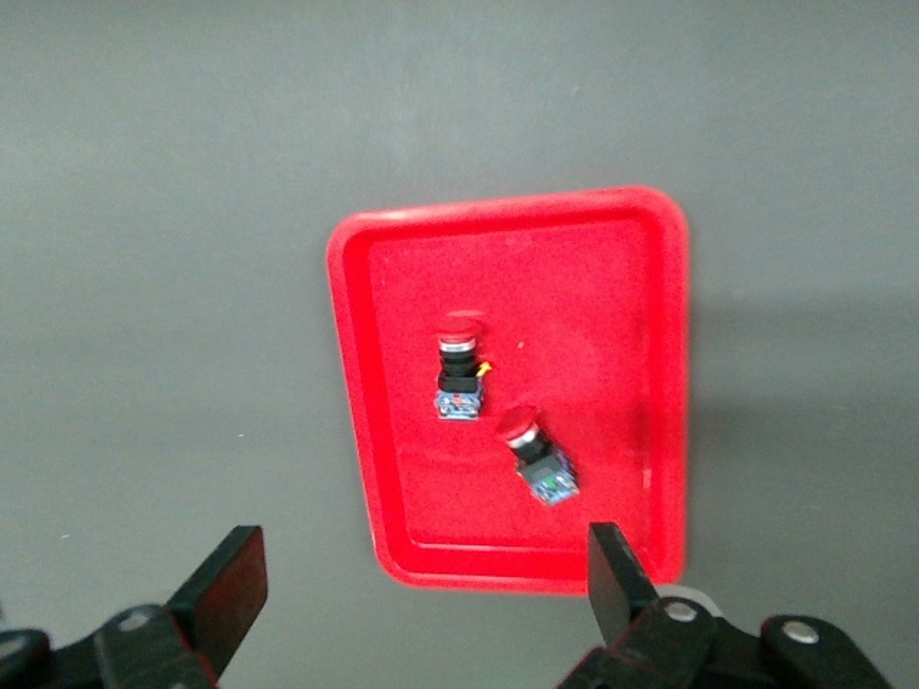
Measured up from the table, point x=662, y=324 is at 15 mm.
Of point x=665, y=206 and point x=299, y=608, point x=299, y=608 is lower.
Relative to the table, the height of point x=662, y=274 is 18 mm.
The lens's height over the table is 436 mm.
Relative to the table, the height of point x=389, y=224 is 19 mm.
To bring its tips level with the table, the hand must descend 301 mm.
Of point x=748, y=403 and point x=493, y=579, point x=493, y=579 is higher.
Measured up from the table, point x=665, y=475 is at 17 mm.
